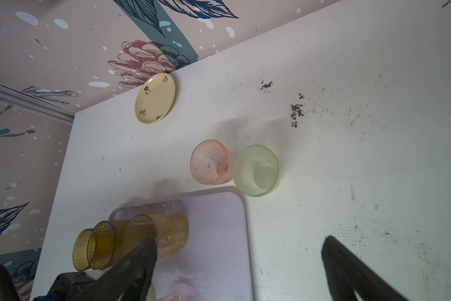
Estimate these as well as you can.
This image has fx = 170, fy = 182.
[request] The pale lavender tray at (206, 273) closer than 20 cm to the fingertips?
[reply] Nope.
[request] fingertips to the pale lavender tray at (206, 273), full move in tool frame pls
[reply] 6.4 cm left, 25.1 cm down and 12.5 cm forward.
